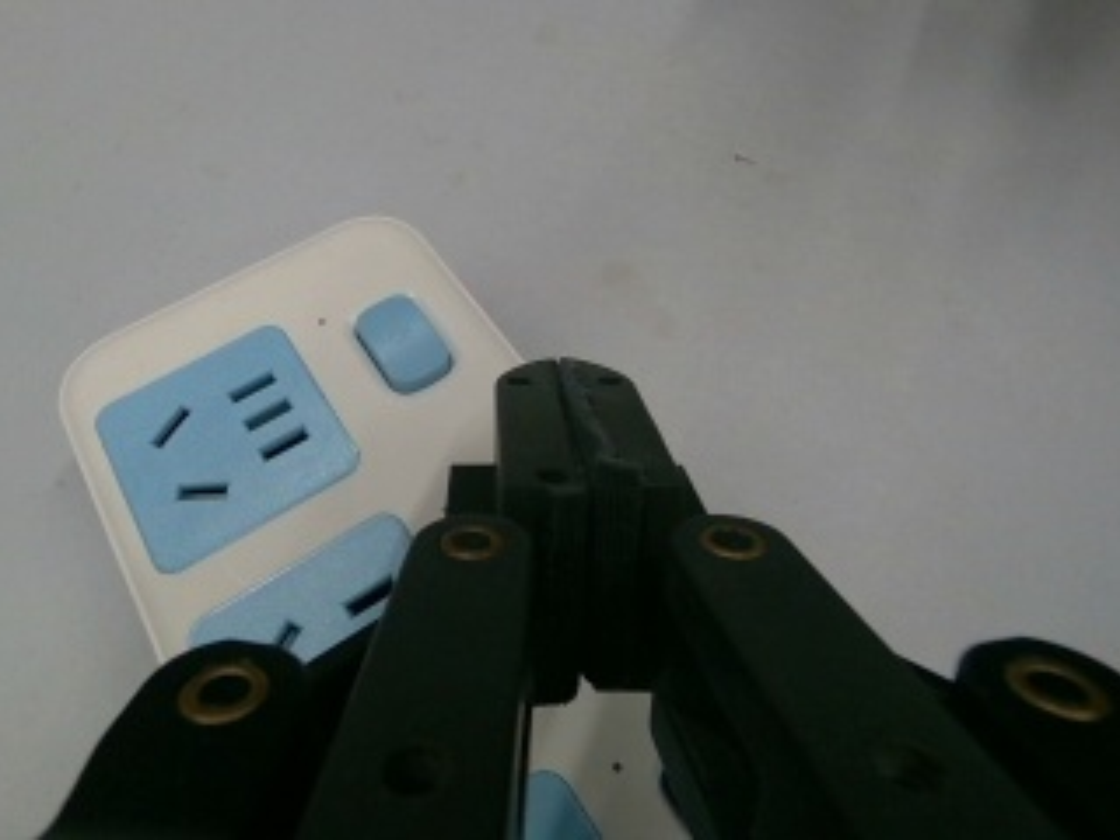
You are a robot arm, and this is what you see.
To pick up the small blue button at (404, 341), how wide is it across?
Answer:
Around 1.1 cm
